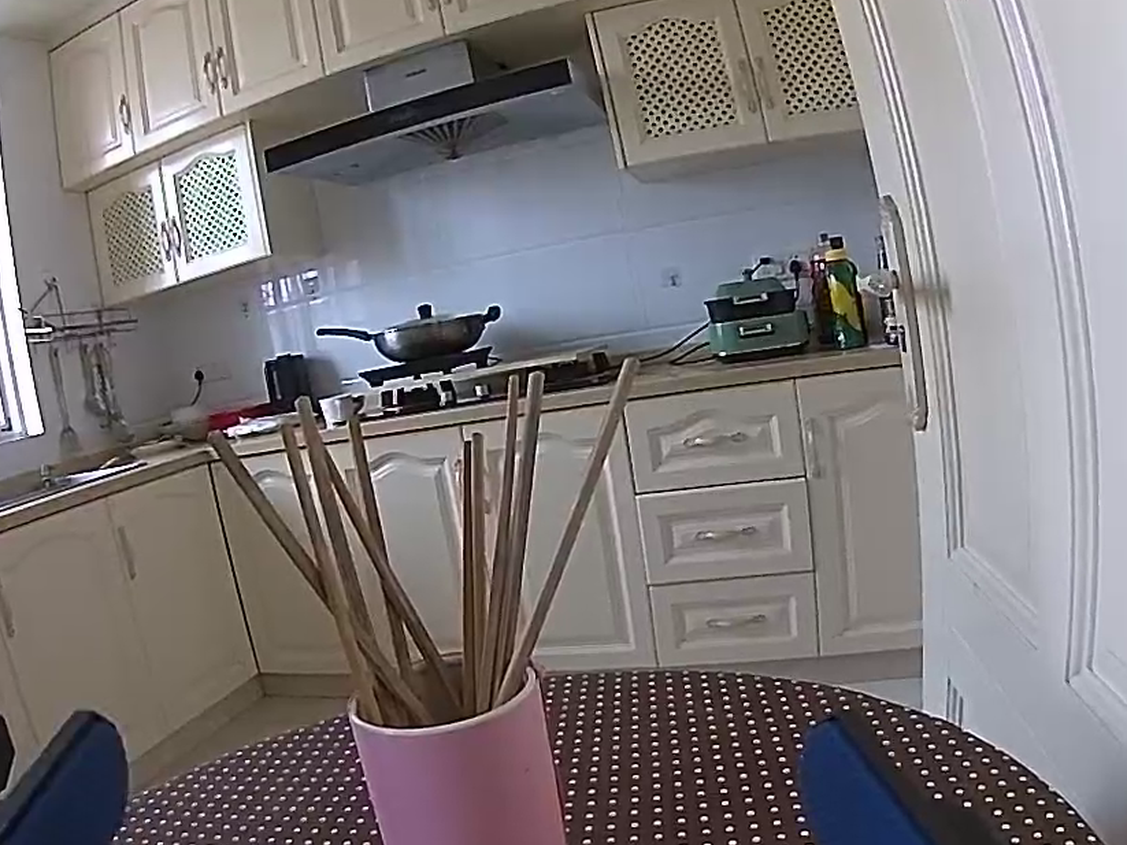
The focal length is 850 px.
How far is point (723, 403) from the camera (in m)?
1.801
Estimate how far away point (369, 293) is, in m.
2.605
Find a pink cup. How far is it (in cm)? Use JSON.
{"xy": [470, 818], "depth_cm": 31.6}
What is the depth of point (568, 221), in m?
2.337
